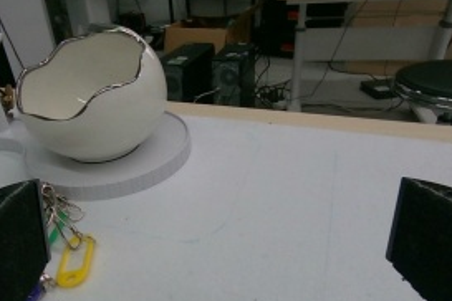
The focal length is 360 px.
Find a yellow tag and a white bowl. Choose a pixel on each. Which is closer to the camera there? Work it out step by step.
Yellow tag: at (70, 278), depth ≈ 23.3 cm
White bowl: at (113, 70), depth ≈ 35.4 cm
Depths: 23.3 < 35.4
Closer to the camera: yellow tag
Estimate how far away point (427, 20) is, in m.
1.735
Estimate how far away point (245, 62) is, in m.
1.755
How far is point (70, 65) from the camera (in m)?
0.360
